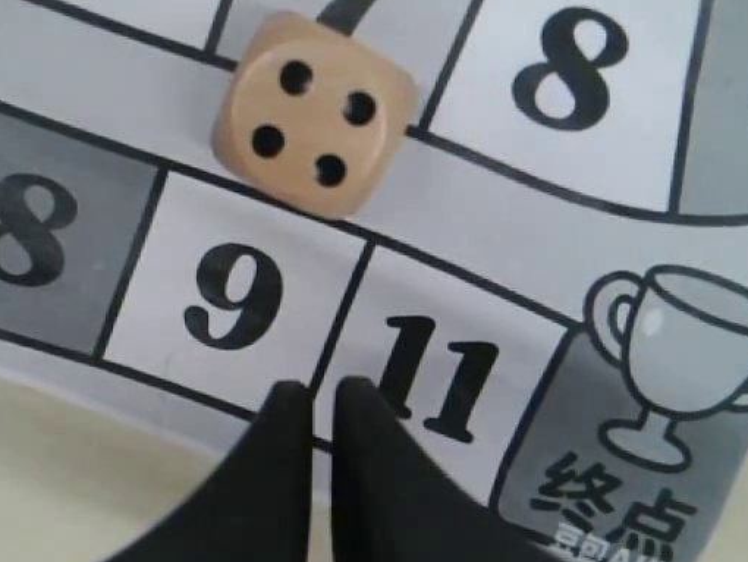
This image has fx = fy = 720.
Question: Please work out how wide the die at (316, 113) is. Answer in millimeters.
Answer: Approx. 29 millimeters.

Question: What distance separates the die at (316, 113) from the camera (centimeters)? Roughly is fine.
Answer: Approx. 12 centimeters.

